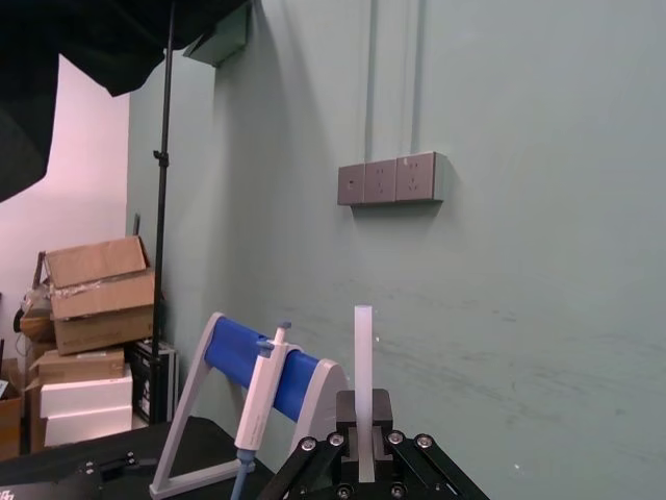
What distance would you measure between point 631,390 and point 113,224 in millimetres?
2611

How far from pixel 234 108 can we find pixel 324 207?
620 millimetres

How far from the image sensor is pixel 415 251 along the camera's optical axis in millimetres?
807

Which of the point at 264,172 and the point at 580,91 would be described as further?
the point at 264,172

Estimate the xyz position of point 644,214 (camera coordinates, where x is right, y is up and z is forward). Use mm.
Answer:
(401, 56, 529)

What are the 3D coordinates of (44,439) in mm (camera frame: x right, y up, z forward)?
(-1129, -703, 1565)

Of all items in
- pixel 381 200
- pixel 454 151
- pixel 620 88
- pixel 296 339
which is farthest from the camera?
pixel 296 339

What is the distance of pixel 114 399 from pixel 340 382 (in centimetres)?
152.9

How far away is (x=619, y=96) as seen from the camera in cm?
55.3

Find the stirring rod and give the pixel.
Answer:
(363,349)

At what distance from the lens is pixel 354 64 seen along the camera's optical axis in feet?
3.106

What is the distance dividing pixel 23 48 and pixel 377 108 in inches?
38.25

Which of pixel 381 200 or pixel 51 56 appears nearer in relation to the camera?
pixel 381 200

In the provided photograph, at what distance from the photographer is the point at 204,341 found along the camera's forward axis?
62.9cm

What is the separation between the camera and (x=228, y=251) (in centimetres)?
140.5

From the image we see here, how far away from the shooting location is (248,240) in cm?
130.4

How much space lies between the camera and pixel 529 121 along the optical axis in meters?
0.644

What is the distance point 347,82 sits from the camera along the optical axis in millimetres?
964
